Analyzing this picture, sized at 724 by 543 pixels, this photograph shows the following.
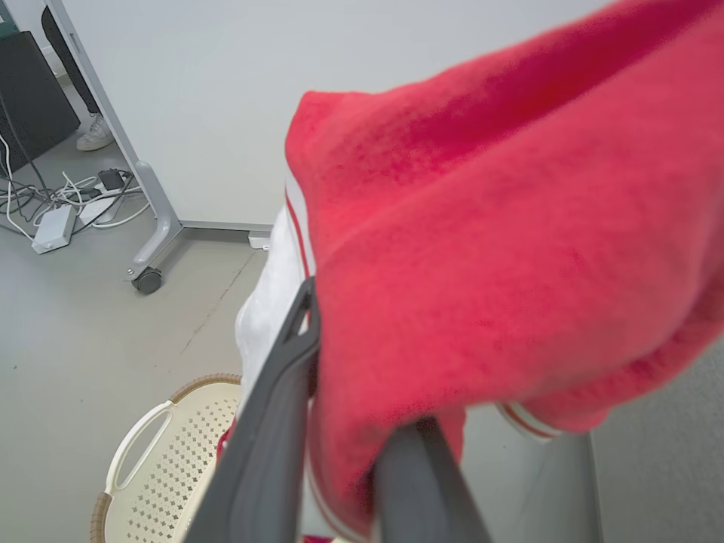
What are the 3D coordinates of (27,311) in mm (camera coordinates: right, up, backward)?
(-814, -99, -824)

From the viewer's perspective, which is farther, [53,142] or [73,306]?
[53,142]

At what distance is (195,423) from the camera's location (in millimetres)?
494

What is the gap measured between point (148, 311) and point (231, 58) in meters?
0.55

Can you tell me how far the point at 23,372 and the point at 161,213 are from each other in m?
0.44

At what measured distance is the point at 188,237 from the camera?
38.56 inches

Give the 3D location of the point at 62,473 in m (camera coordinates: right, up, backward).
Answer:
(-0.482, -0.326, -0.544)

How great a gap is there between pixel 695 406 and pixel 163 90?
86.2 cm

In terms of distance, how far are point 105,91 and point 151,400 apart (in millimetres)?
614

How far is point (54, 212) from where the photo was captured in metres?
1.10

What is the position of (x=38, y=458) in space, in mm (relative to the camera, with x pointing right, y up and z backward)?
(-543, -314, -562)

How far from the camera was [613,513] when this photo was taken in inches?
13.35

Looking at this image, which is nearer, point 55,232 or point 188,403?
point 188,403

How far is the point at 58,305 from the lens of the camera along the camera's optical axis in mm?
829

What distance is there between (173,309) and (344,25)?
25.58 inches

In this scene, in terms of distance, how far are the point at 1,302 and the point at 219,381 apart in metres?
0.83

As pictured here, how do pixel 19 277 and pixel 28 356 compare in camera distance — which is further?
pixel 19 277

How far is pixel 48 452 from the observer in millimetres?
568

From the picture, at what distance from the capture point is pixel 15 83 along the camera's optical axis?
1.42 meters

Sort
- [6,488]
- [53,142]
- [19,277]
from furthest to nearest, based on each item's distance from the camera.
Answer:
[53,142] → [19,277] → [6,488]

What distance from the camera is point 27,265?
3.141ft

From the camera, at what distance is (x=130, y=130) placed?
746 mm

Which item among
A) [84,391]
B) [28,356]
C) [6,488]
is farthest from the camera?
[28,356]
